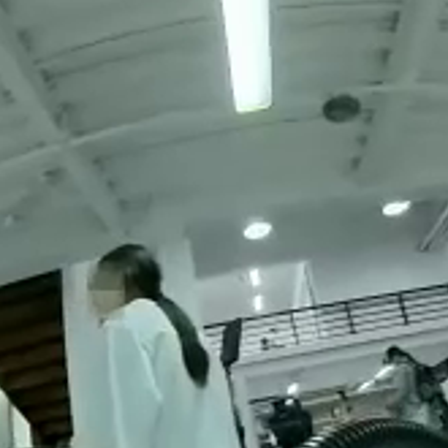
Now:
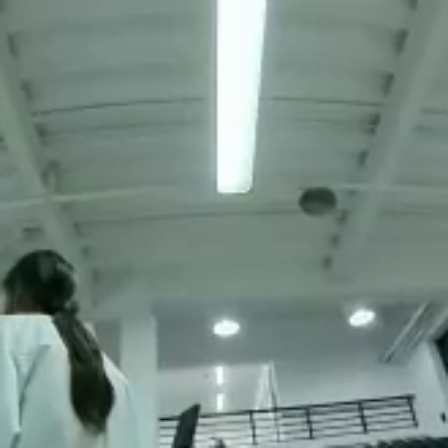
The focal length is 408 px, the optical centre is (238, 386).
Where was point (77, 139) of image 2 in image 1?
[85, 77]
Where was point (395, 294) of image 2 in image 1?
[427, 190]
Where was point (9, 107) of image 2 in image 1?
[9, 60]
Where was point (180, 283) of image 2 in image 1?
[209, 201]
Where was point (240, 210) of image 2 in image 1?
[261, 123]
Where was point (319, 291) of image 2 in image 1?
[349, 192]
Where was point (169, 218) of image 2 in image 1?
[190, 139]
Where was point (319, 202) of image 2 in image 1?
[342, 110]
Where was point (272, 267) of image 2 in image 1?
[300, 174]
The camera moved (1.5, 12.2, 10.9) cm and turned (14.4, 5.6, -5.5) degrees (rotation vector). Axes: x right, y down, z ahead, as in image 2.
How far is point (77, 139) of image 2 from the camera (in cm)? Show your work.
Same point in image 1: (85, 77)
Lens distortion: too large to triangulate
Depth ≈ 188.8 cm
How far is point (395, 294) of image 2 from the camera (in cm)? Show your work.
Same point in image 1: (427, 190)
Lens distortion: too large to triangulate
Depth ≈ 310.4 cm
